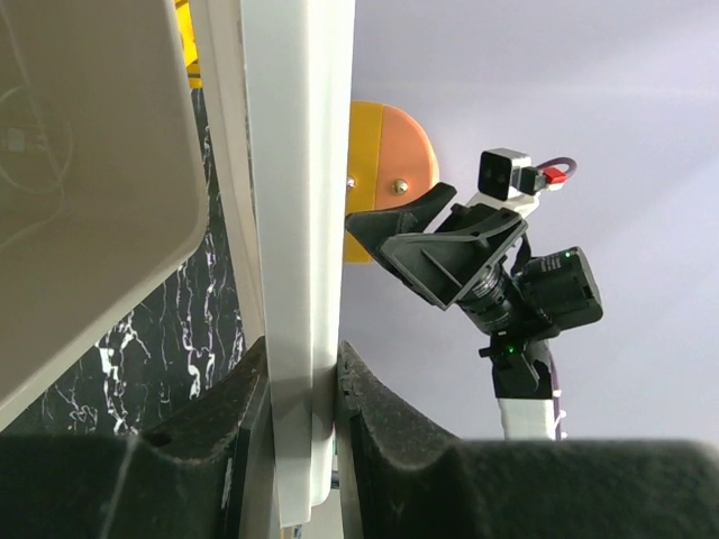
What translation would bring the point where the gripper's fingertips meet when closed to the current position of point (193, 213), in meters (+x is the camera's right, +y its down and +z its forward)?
(-0.086, -0.054, 0.147)

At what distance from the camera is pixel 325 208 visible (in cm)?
8.5

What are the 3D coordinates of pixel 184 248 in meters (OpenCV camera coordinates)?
(-0.105, -0.013, 0.284)

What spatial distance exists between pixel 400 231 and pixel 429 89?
1.655 ft

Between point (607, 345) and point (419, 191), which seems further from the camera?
point (607, 345)

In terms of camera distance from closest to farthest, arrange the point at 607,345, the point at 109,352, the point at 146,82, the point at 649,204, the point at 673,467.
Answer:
1. the point at 673,467
2. the point at 146,82
3. the point at 109,352
4. the point at 649,204
5. the point at 607,345

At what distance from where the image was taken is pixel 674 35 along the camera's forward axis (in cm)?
77.7

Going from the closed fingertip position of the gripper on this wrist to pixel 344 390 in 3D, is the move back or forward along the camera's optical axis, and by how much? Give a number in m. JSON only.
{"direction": "back", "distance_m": 0.056}

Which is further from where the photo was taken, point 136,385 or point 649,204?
point 649,204

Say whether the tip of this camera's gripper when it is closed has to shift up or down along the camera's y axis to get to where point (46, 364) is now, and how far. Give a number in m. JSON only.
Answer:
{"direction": "down", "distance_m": 0.020}

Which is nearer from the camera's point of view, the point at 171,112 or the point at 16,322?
the point at 16,322

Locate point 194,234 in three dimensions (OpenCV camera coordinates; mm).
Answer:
(-102, -22, 294)

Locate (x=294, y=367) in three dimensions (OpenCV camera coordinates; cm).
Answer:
(-1.3, 2.0, 10.0)

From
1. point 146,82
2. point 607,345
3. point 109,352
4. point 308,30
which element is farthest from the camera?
point 607,345

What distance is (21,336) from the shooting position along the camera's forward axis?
203 mm

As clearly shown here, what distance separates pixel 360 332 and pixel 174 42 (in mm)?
772

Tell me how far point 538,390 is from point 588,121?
0.51m

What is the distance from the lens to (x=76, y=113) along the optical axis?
0.28 m

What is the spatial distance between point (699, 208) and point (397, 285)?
49.9 centimetres

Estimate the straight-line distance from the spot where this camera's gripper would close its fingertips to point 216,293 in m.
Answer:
0.51

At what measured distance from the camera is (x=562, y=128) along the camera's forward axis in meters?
0.83

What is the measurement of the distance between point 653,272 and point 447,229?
56.4cm

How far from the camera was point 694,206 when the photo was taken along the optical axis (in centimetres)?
82.4

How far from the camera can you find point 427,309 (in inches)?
36.84

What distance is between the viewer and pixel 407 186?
681 millimetres

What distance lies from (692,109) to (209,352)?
2.654 feet

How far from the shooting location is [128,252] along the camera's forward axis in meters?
0.27
